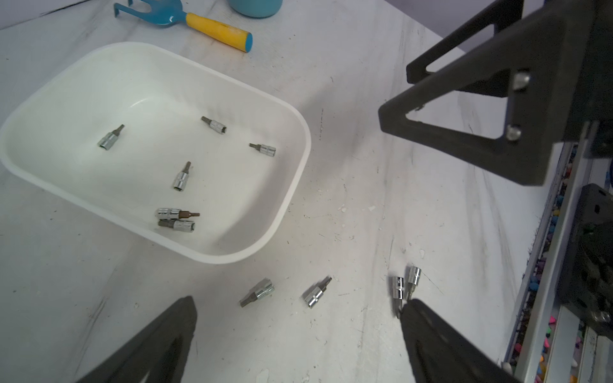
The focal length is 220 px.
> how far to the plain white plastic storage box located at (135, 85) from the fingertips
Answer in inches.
12.1 inches
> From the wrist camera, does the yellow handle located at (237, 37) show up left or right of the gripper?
left
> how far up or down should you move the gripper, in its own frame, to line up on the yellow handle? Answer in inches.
up by 5.2 inches
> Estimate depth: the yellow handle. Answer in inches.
12.8 inches
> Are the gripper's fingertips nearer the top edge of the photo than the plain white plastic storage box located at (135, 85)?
no
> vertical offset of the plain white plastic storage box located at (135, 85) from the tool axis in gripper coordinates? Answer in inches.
up by 2.9 inches
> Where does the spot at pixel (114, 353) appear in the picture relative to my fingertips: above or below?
below
